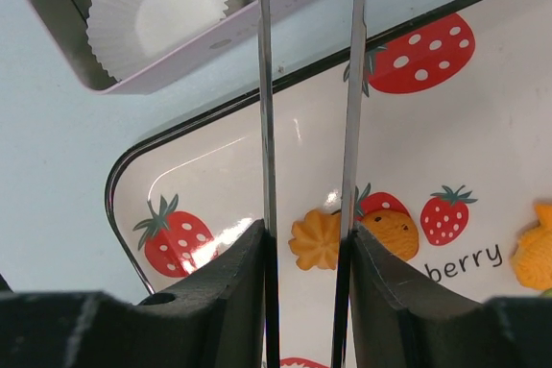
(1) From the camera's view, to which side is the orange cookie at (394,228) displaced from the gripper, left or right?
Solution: right
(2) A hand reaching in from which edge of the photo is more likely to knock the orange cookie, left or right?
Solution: right
